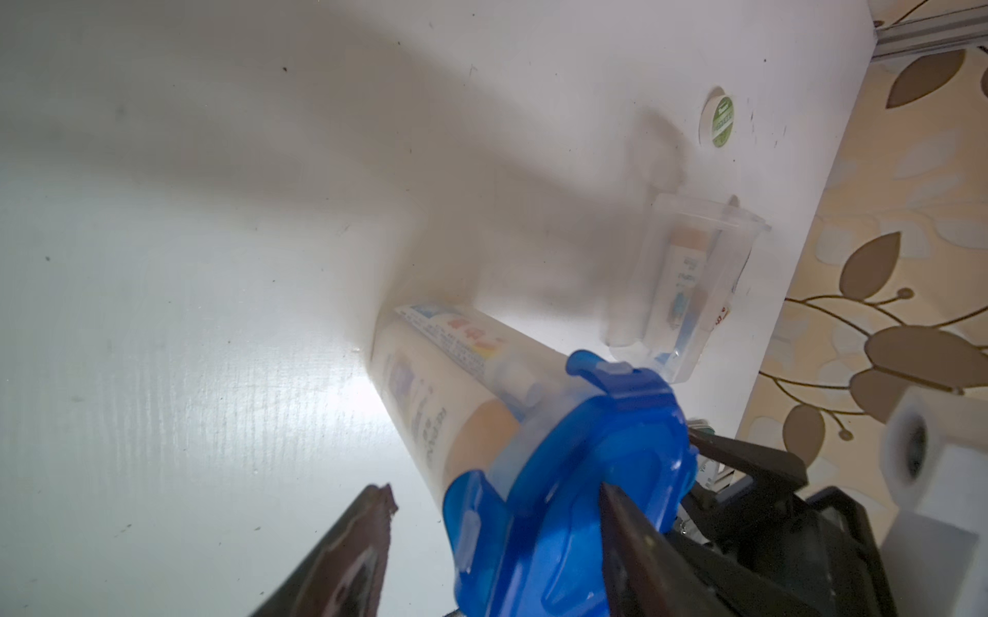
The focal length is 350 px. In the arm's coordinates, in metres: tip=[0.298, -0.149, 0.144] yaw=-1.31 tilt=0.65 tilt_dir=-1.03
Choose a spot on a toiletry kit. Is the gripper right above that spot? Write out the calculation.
Toiletry kit: pixel (428, 384)
Going straight down, the gripper lands at: (492, 501)
Error right in the image ≈ 0.007 m, ignoring height (the point only appears left of the landing spot because of the viewpoint)
Error up in the image ≈ 0.007 m
Image right, in the arm's axes = (cos(yaw), sin(yaw)) = (cos(-1.31), sin(-1.31)) = (0.258, -0.966)
Image up, in the arm's axes = (-sin(yaw), cos(yaw)) = (0.966, 0.258)
Move = error right · image right + error up · image up = 0.007 · (0.258, -0.966) + 0.007 · (0.966, 0.258) = (0.009, -0.005) m
New position = tip + move = (0.298, -0.149) + (0.009, -0.005) = (0.307, -0.154) m
Distance to move = √(0.009² + (-0.005)²) = 0.010 m
Lined up (within 0.02 m)? 0.010 < 0.02, so yes
